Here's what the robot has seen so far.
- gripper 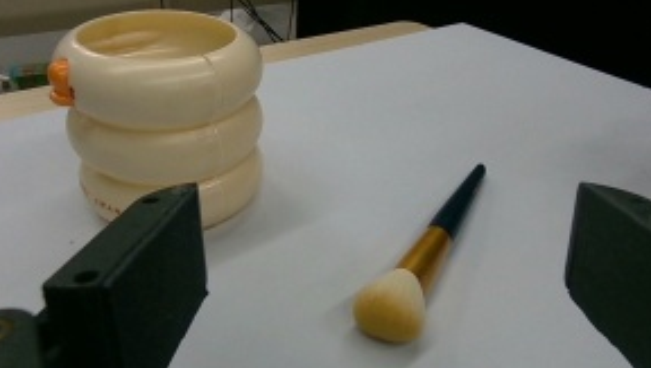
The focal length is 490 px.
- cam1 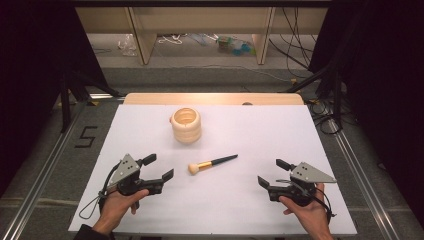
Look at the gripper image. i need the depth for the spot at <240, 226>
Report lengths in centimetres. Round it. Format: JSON {"answer_cm": 29}
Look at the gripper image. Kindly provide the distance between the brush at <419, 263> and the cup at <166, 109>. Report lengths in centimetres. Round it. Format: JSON {"answer_cm": 14}
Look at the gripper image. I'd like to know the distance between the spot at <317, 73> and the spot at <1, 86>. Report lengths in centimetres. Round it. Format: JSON {"answer_cm": 191}
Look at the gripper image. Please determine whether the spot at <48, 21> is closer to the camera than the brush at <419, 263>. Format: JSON {"answer": false}
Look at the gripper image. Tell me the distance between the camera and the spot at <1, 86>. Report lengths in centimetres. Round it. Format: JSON {"answer_cm": 192}
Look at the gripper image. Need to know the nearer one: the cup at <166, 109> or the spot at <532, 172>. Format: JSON {"answer": "cup at <166, 109>"}
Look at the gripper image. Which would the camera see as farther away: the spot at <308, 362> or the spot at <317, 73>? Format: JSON {"answer": "spot at <317, 73>"}
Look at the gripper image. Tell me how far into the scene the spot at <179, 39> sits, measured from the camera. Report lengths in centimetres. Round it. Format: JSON {"answer_cm": 29}
